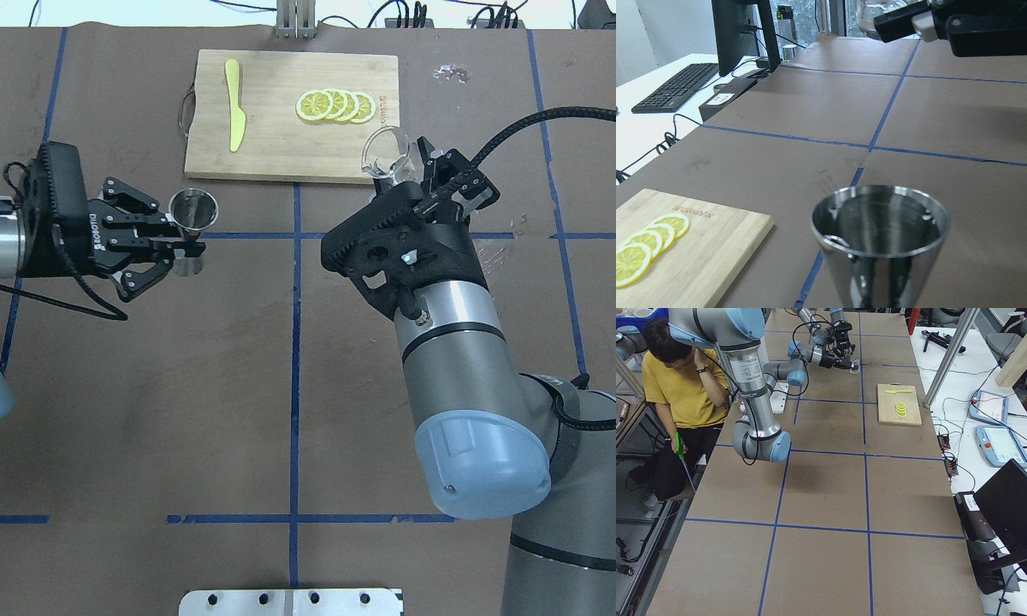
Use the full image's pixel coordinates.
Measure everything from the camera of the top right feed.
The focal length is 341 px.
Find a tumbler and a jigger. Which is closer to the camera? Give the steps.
Tumbler: at (883, 0), depth ≈ 23.4 cm
Jigger: at (880, 245), depth ≈ 17.7 cm
Compare the depths: 17.7 < 23.4
Answer: jigger
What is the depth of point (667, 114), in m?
1.068
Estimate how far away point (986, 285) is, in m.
0.396
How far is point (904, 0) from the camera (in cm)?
22.9
